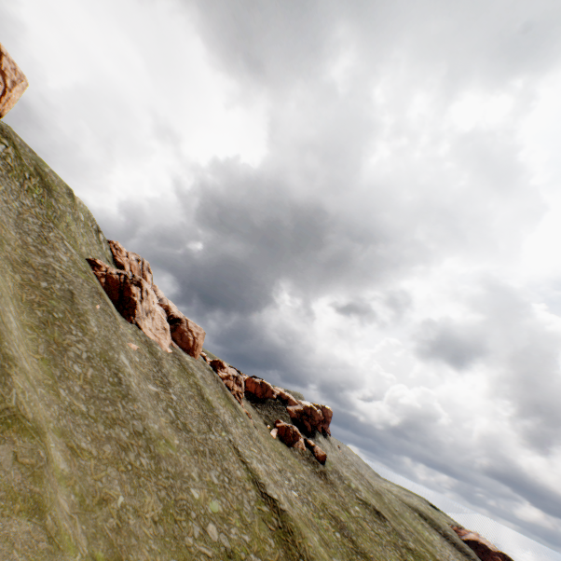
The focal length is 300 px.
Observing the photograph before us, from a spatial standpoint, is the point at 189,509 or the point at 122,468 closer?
the point at 122,468

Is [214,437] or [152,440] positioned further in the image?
[214,437]

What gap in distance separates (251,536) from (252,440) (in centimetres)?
1878

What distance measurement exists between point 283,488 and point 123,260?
53897mm

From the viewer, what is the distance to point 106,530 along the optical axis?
636 inches

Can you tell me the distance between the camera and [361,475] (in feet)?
254

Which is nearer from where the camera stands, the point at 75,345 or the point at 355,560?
the point at 75,345

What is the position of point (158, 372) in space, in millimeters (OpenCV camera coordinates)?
(-15930, 12029, 38277)

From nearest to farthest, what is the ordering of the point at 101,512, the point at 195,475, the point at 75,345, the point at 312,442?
the point at 101,512 → the point at 75,345 → the point at 195,475 → the point at 312,442

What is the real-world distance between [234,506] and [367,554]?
28.9 meters

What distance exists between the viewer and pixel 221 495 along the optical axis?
94.8ft

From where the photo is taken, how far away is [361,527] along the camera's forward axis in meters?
50.6

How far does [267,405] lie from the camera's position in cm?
7106

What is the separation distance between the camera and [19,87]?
145 feet

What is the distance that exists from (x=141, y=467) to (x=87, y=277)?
85.9 ft

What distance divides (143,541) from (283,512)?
20.9m

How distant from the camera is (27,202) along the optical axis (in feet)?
125

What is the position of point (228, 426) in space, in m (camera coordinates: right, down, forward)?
(-7.48, 20.91, 42.00)

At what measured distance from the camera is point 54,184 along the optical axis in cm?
4874

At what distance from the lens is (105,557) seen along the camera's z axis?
49.2ft

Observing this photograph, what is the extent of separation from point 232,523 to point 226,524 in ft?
3.25

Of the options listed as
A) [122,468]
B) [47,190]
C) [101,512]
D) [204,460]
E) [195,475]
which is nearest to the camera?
[101,512]

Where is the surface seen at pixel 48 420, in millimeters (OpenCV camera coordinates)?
(-13732, 8323, 17166)
